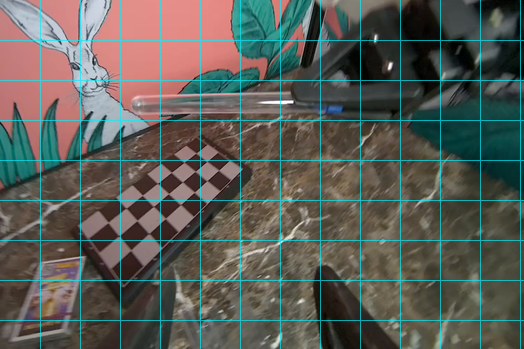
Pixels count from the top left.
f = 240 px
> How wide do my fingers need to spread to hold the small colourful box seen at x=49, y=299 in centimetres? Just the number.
6.6
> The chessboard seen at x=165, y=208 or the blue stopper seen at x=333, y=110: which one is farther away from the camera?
chessboard
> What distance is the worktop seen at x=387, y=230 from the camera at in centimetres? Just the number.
42.6
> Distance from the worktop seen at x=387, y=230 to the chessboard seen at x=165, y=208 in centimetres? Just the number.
39.0
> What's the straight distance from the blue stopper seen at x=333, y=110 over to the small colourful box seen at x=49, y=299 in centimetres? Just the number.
41.1
